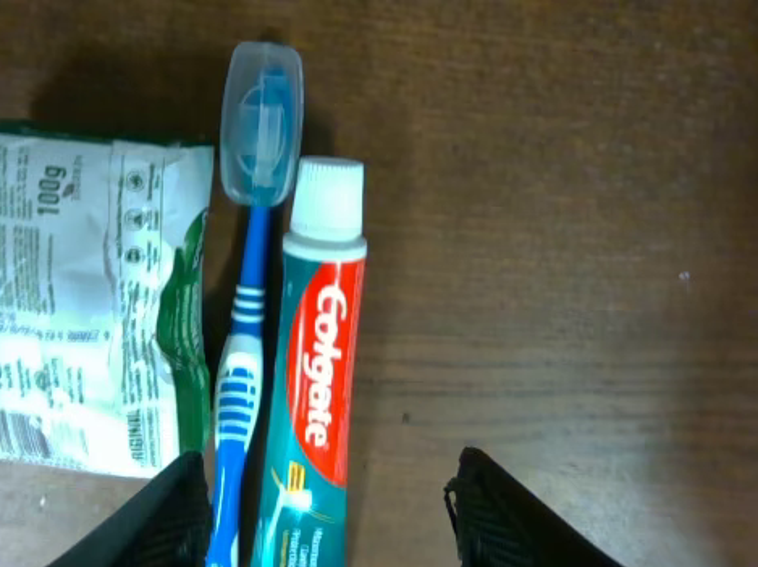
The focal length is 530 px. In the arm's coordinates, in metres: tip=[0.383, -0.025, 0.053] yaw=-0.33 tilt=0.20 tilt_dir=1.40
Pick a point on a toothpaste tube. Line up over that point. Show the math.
Toothpaste tube: pixel (299, 525)
Going straight down, the gripper lands at: (339, 379)
Offset right in the picture: about -0.011 m
Offset up in the picture: about -0.048 m
Picture right, in the arm's axes = (cos(yaw), sin(yaw)) = (cos(-0.33), sin(-0.33)) = (0.946, -0.324)
Picture up, in the arm's axes = (-sin(yaw), cos(yaw)) = (0.324, 0.946)
Move = offset right * picture right + offset up * picture up = -0.011 * (0.946, -0.324) + (-0.048) * (0.324, 0.946) = (-0.026, -0.042) m
Goal = tip + move = (0.383, -0.025) + (-0.026, -0.042) = (0.357, -0.067) m
Length of the move = sqrt((-0.026)^2 + (-0.042)^2) = 0.049 m
Lined up before the move (within 0.02 m)? 0.049 >= 0.02, so no
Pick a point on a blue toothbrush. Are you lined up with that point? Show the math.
Blue toothbrush: pixel (261, 134)
Going straight down, the gripper lands at: (339, 379)
Offset right in the picture: about -0.018 m
Offset up in the picture: about 0.062 m
Picture right, in the arm's axes = (cos(yaw), sin(yaw)) = (cos(-0.33), sin(-0.33)) = (0.946, -0.324)
Picture up, in the arm's axes = (-sin(yaw), cos(yaw)) = (0.324, 0.946)
Move = offset right * picture right + offset up * picture up = -0.018 * (0.946, -0.324) + 0.062 * (0.324, 0.946) = (0.003, 0.064) m
Goal = tip + move = (0.383, -0.025) + (0.003, 0.064) = (0.386, 0.039) m
Length of the move = sqrt(0.003^2 + 0.064^2) = 0.064 m
Lined up (within 0.02 m)? 0.064 >= 0.02, so no
